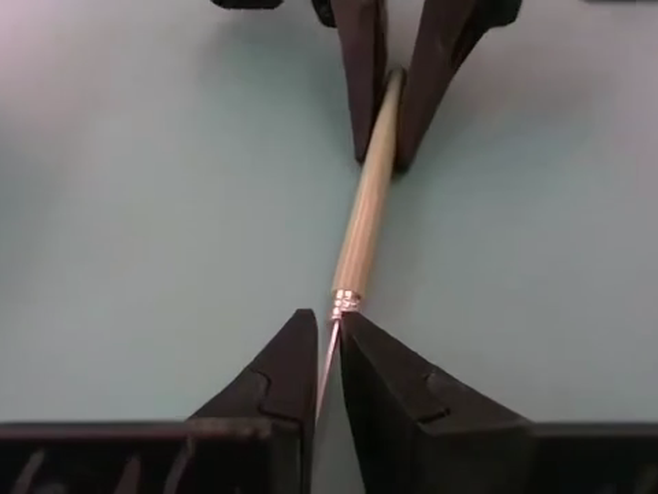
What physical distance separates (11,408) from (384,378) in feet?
0.330

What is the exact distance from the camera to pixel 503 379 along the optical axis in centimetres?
12.2

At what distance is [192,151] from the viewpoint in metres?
0.158

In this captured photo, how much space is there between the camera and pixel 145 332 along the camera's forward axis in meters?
0.121

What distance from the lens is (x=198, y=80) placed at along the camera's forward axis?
0.588ft

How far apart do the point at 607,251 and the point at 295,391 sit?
0.405 ft

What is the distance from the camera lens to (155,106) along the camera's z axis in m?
0.170

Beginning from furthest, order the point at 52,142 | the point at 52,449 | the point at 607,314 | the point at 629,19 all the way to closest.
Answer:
the point at 629,19
the point at 52,142
the point at 607,314
the point at 52,449

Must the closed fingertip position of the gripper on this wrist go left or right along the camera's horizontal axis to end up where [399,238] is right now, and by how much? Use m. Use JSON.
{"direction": "right", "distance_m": 0.022}

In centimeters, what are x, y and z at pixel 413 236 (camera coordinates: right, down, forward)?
(2.6, -0.3, 14.4)

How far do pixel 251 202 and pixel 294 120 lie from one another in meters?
0.042

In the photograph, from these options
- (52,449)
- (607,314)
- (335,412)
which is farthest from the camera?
(607,314)

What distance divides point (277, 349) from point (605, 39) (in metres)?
0.213

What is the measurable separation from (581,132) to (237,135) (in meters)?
0.129

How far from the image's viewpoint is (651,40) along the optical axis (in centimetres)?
20.8

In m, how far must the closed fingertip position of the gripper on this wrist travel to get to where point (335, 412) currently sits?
0.022

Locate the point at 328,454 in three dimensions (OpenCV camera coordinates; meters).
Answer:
(0.000, 0.050, 0.106)

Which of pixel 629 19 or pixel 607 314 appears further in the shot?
pixel 629 19

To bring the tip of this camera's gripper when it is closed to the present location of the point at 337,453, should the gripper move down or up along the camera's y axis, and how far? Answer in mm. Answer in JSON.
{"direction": "down", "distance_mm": 30}

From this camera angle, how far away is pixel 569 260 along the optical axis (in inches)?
5.63

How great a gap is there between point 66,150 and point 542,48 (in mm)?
201

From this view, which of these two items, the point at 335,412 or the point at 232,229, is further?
the point at 232,229

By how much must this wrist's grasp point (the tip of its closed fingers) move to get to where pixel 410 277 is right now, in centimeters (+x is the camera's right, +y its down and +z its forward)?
(2.4, -1.1, 2.6)

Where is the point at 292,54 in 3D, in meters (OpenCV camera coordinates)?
(-0.016, -0.083, 0.190)

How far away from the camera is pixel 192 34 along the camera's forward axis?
0.196m

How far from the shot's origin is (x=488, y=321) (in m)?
0.130

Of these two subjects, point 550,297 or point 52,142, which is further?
point 52,142
